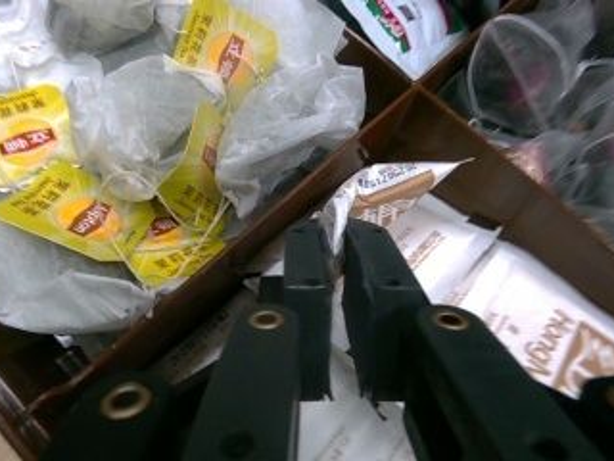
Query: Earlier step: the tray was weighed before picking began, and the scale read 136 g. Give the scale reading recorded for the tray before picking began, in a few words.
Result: 136 g
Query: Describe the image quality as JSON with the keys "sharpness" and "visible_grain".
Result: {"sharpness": "somewhat soft", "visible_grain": true}
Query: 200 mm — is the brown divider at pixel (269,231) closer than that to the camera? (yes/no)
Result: yes
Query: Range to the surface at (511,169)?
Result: approximately 126 mm
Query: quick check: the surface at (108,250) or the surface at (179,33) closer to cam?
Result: the surface at (108,250)
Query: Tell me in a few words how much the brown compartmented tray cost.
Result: Can't tell from the photo.
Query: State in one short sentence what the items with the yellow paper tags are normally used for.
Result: They are tea bags, used for brewing tea in hot water.
